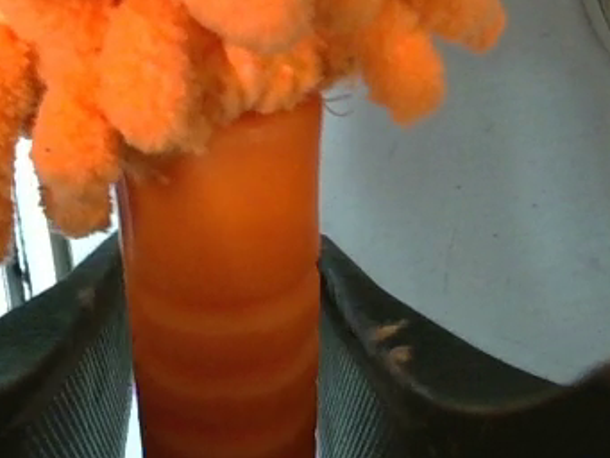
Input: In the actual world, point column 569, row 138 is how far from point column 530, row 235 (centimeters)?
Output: Estimated: 3.5 cm.
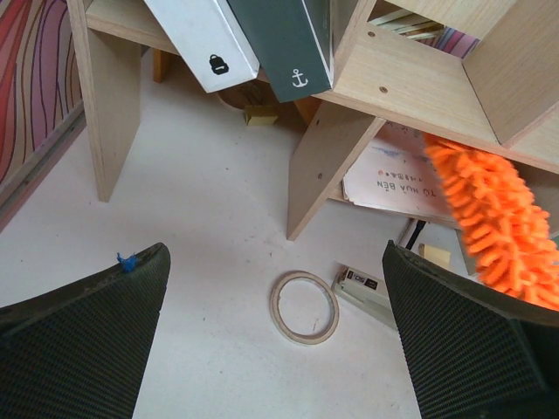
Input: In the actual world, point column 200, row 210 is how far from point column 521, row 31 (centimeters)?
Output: Estimated: 41.1 cm.
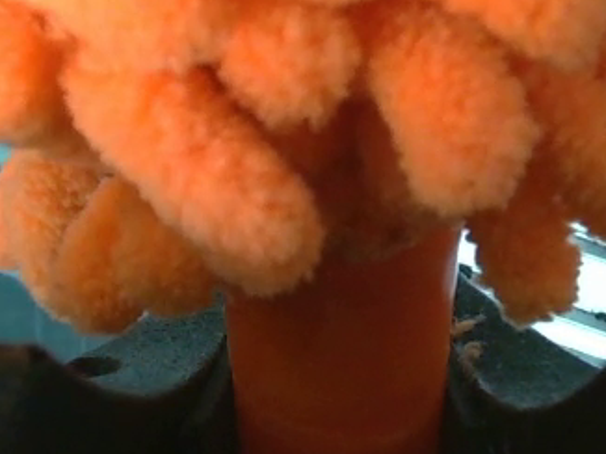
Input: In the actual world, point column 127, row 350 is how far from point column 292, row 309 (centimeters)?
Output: Estimated: 2.5 cm.
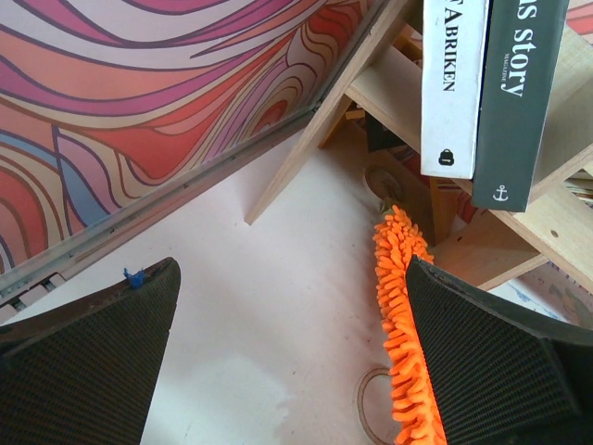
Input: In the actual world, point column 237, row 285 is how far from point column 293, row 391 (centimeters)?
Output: Estimated: 13.8 cm.
